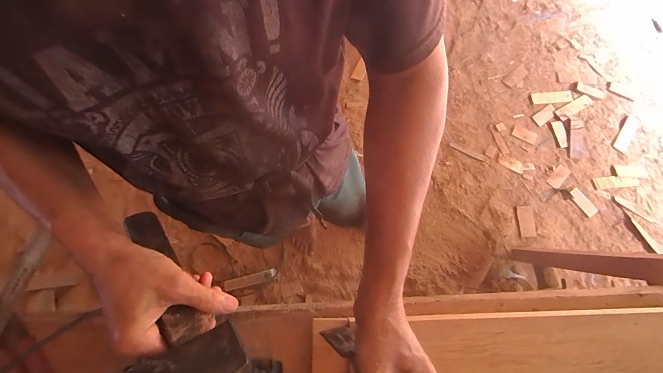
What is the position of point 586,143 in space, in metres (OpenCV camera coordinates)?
(1.060, -0.178, 1.229)

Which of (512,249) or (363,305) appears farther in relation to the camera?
(512,249)

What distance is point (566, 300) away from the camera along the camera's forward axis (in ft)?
1.57

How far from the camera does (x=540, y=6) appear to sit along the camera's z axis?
1431 millimetres

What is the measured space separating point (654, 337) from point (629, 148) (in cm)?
119.3

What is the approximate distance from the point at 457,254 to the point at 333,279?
513 millimetres

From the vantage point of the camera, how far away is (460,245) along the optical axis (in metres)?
1.20

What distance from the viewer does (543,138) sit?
128.5cm

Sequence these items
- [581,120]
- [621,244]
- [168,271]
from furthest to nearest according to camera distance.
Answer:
[581,120], [621,244], [168,271]

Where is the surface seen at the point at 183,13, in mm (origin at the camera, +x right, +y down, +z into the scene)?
(-78, -90, 154)

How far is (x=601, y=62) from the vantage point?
134.6 cm

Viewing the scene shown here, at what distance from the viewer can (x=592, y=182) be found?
1.19m

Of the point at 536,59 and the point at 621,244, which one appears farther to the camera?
the point at 536,59

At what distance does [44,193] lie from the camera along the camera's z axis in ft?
0.92

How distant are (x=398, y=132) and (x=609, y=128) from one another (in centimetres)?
145.5

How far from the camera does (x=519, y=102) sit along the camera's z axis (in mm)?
1355

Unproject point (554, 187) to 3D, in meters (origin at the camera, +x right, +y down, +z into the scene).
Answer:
(0.920, 0.004, 1.217)

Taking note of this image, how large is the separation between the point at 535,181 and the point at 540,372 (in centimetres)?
102.3

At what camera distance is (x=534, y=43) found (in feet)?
4.65

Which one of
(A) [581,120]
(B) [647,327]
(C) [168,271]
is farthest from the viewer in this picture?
(A) [581,120]

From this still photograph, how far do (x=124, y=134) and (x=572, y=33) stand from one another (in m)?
1.86

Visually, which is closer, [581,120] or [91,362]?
[91,362]

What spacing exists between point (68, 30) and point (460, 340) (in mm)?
521
